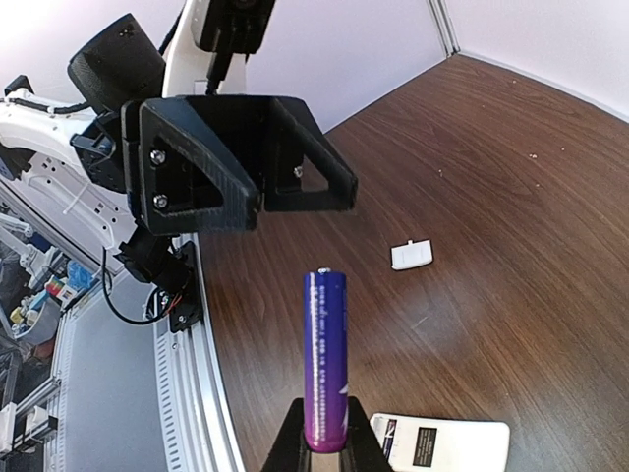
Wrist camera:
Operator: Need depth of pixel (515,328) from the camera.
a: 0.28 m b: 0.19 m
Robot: a
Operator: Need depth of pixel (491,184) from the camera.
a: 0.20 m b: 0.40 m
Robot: b
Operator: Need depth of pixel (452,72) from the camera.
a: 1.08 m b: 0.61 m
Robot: b
